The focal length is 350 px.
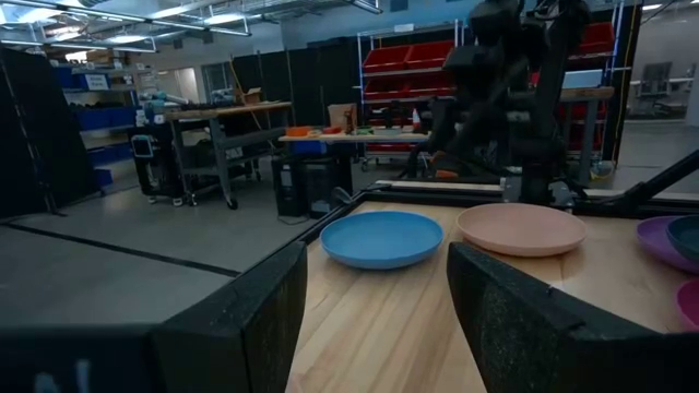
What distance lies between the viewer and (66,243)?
315.6 cm

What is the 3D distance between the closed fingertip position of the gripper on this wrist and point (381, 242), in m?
0.493

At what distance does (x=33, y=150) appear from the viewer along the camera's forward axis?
3.886 metres

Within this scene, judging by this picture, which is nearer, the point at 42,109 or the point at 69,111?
the point at 42,109

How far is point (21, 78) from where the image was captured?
3840 mm

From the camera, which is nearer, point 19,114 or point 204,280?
point 204,280

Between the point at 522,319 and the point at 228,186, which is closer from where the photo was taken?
the point at 522,319

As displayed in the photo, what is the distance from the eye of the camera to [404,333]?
1.243ft

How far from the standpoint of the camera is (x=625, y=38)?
2.755 meters

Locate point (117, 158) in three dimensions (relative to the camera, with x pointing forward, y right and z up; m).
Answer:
(5.241, -3.501, 0.614)

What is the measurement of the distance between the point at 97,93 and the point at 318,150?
3583 mm

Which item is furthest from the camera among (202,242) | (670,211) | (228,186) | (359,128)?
(228,186)

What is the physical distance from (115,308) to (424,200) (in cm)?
214.8

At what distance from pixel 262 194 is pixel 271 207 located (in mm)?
546

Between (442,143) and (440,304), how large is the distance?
0.210 meters

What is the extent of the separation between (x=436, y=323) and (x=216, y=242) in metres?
2.886

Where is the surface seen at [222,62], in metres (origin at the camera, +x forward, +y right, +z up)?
(5.297, -1.947, 2.065)

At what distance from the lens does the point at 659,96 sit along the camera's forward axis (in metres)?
4.115

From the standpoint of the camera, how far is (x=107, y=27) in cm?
530.9

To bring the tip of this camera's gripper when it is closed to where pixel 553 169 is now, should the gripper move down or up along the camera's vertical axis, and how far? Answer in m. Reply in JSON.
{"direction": "up", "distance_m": 0.077}

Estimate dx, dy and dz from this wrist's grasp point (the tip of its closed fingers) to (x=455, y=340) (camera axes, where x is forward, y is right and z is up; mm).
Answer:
(254, 98, -126)

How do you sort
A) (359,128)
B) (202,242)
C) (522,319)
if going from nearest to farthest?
(522,319)
(202,242)
(359,128)

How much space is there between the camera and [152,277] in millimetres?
2451

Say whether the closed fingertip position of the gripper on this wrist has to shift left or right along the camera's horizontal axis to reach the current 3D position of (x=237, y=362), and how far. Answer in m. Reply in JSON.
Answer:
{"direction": "left", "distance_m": 0.028}

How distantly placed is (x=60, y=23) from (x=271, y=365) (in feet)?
23.470

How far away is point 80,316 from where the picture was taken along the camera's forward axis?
80.63 inches

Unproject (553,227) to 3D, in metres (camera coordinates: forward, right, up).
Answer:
(0.598, 0.343, -0.047)
